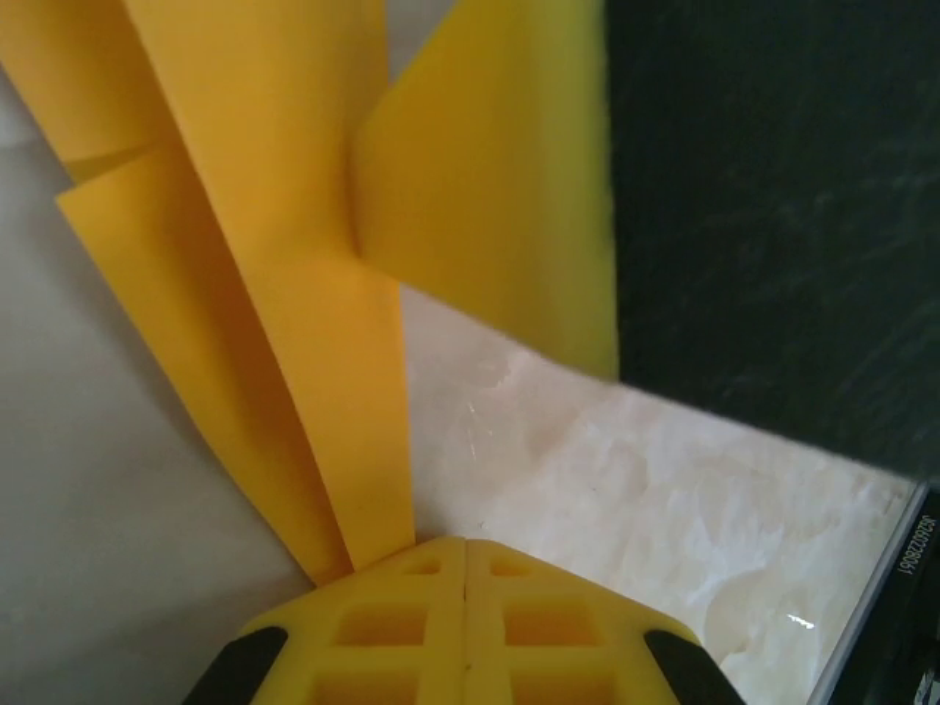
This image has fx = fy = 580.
Query: Tell me whether the paper plane near (x=279, y=294) is above or below the gripper axis in the wrist view, and how far. Use a full sentence.
Result: The TCP, moving up or down in the tool frame to center on the paper plane near (x=279, y=294), needs to go 48mm up.
